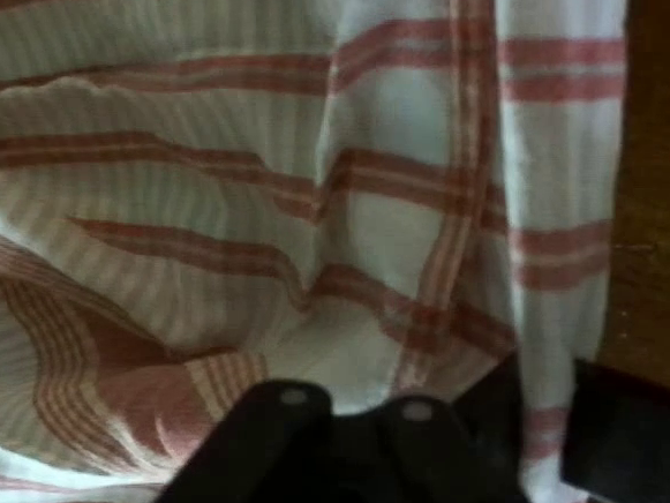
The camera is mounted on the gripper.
Question: distance camera the surface at (x=665, y=273)
[inches] Answer in a sentence.
Answer: In this image, the depth of the surface at (x=665, y=273) is roughly 9.1in.

Question: Less than 10in from the camera: is that where the surface at (x=565, y=343) is? (Y/N)
Answer: Y

Question: Say the depth of the surface at (x=586, y=492). [inches] Answer in a sentence.
Answer: Measured from the camera, the surface at (x=586, y=492) is 3.8in away.

